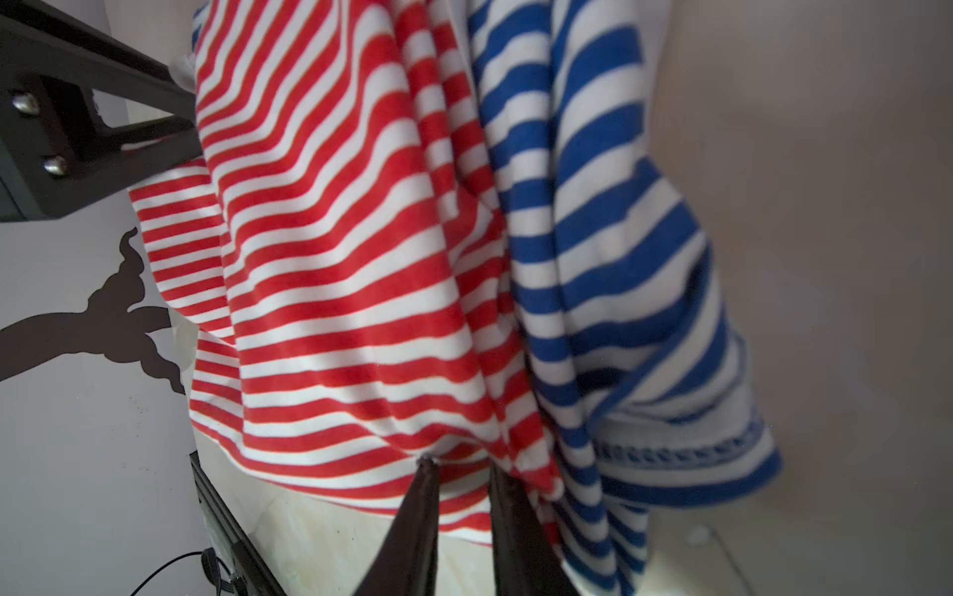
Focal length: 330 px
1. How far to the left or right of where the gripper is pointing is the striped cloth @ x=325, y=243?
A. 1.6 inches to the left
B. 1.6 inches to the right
A. 1.6 inches to the left
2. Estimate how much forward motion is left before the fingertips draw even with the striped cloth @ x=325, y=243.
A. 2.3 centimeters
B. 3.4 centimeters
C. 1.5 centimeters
B. 3.4 centimeters
